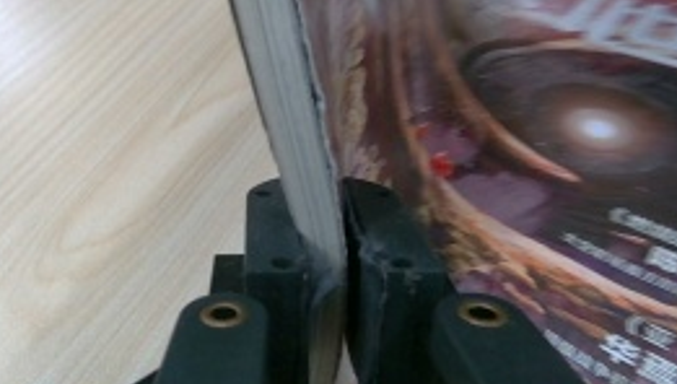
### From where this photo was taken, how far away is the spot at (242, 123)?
roughly 22.8 cm

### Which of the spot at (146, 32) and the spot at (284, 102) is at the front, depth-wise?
the spot at (284, 102)

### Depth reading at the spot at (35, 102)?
roughly 25.0 cm

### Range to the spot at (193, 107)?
roughly 23.9 cm

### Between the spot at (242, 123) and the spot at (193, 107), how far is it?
roughly 2.8 cm

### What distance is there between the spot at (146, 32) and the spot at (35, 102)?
roughly 6.9 cm

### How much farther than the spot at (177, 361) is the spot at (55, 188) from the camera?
roughly 15.0 cm

